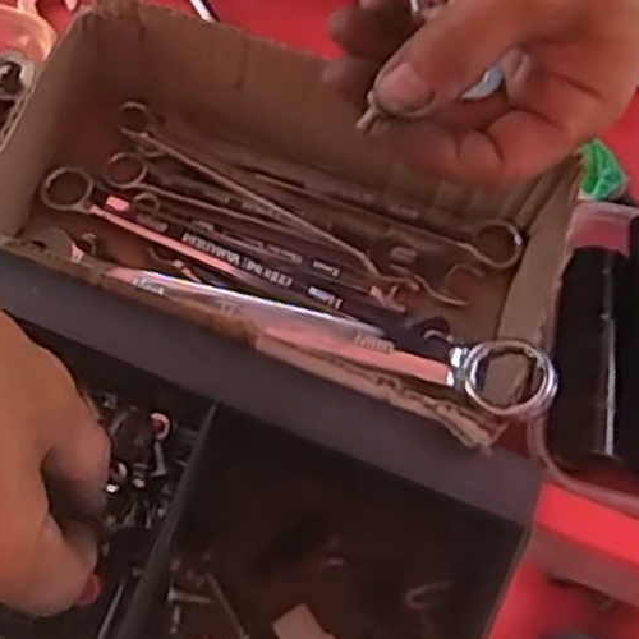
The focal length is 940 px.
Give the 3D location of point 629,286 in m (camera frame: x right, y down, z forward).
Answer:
(0.108, -0.013, 0.350)

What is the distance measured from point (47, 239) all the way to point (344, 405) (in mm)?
139

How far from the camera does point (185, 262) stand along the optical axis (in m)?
0.366

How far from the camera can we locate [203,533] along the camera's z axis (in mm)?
340

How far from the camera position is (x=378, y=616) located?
0.336 meters

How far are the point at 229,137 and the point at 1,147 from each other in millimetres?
108

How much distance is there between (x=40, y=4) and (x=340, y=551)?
0.885 feet

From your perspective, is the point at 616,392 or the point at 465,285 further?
the point at 465,285

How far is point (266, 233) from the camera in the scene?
0.373m

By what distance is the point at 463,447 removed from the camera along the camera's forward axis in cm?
30.1

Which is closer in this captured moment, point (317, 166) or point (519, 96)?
point (519, 96)

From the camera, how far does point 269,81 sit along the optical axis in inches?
13.90

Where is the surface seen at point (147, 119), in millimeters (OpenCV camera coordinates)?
(-71, -83, 377)

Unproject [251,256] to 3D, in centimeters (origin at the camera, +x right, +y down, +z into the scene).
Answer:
(-2.7, -2.5, 36.8)

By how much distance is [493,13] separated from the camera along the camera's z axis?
286mm

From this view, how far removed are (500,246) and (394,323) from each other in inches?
2.24

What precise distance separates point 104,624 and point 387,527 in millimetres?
105

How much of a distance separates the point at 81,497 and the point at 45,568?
0.121ft

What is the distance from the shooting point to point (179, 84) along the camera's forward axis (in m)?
0.373

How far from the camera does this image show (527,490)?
29.8 centimetres
